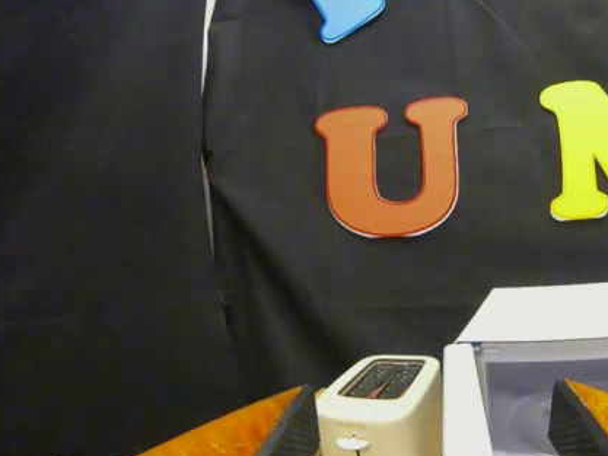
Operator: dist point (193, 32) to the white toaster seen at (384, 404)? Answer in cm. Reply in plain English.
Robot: Between point (193, 32) and the white toaster seen at (384, 404), the distance is 90 cm.
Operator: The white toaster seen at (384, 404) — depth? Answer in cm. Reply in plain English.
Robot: The z-distance from the camera to the white toaster seen at (384, 404) is 47 cm.
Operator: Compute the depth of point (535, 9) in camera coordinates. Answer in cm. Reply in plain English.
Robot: The camera is separated from point (535, 9) by 71 cm.
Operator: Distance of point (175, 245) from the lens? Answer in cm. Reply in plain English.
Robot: Point (175, 245) is at a depth of 91 cm.
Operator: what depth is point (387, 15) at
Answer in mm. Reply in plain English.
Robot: From the viewpoint of this photo, point (387, 15) is 853 mm away.
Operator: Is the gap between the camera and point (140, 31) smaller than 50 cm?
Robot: no
